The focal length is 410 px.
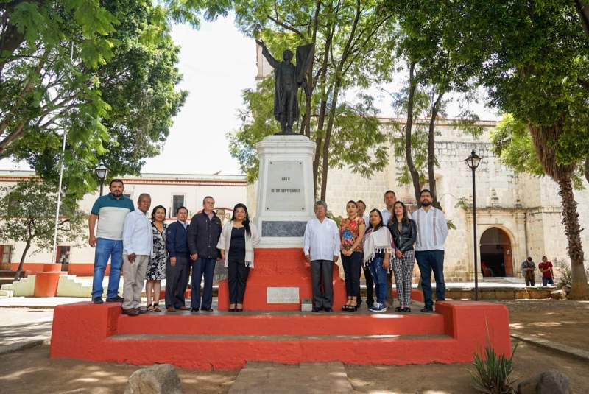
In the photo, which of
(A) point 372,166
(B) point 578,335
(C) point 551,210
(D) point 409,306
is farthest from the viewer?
(C) point 551,210

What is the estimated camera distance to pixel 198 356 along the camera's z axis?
445cm

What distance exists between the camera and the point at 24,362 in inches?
182

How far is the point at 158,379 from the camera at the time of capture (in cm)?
335

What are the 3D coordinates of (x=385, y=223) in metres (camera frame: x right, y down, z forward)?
(1.31, 0.38, 5.86)

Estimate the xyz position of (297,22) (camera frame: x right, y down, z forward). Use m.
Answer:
(0.10, -5.10, 11.89)

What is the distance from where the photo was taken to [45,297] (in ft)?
45.7

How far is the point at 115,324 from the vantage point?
4871 millimetres

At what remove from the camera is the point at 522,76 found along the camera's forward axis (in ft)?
30.5

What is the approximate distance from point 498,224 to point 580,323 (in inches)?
609

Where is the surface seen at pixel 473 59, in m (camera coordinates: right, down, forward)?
(3.54, -2.73, 8.05)

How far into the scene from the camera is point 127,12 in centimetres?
1266

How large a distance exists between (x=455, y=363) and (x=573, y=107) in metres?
8.50

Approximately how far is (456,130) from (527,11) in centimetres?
1608

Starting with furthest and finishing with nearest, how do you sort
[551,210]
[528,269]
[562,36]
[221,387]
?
[551,210] > [528,269] > [562,36] > [221,387]

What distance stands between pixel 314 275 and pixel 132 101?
11139mm

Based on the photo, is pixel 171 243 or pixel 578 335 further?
pixel 578 335

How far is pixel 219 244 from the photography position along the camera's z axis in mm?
5516

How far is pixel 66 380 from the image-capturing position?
13.1 ft

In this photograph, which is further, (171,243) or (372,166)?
(372,166)

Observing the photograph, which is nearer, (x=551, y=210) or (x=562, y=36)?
(x=562, y=36)

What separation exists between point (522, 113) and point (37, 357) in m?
10.0

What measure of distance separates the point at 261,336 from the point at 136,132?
12339 mm
